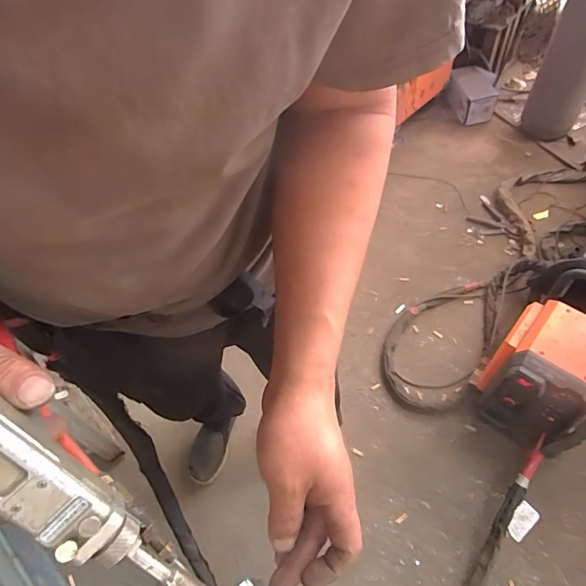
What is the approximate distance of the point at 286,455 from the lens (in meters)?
0.28

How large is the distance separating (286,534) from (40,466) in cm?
16.6

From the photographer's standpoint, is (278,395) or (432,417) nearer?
(278,395)

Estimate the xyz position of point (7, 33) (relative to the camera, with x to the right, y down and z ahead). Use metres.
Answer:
(-0.107, -0.097, 0.169)

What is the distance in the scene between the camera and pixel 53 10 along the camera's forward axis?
0.17 meters

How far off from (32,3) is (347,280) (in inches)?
9.02

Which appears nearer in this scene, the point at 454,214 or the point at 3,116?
the point at 3,116

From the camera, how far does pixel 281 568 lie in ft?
1.01

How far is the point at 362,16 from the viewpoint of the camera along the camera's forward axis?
0.26 metres

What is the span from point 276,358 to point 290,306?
0.04m

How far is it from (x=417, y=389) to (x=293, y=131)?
1.14 meters

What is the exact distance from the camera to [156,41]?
7.47 inches

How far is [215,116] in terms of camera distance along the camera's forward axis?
0.23 metres

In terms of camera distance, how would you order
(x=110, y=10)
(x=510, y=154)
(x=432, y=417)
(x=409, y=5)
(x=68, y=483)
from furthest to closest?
1. (x=510, y=154)
2. (x=432, y=417)
3. (x=409, y=5)
4. (x=68, y=483)
5. (x=110, y=10)

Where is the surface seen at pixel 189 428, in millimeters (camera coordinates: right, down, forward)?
(-305, 407, 1252)

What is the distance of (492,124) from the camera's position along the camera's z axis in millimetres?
2109

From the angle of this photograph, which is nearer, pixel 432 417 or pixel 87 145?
pixel 87 145

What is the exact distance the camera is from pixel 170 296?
1.161 feet

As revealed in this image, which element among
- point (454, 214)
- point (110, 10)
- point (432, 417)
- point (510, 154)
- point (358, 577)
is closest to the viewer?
point (110, 10)

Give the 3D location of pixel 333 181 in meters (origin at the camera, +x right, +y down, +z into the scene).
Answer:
(0.032, -0.084, 0.323)

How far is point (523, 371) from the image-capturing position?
93.4cm

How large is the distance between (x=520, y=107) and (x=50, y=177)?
7.944ft

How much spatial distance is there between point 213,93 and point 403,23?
13.1 centimetres
